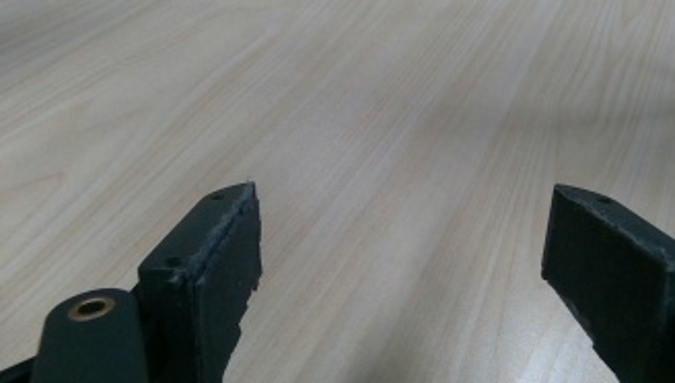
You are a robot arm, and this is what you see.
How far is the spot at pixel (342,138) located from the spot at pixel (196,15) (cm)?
I get 10.8 cm.
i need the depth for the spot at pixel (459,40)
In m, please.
Depth: 0.231 m.
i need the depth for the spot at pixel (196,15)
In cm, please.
Maybe 22.7 cm.
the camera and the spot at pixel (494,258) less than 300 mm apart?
yes
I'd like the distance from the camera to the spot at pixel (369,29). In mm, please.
231 mm.
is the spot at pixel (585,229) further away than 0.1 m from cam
no
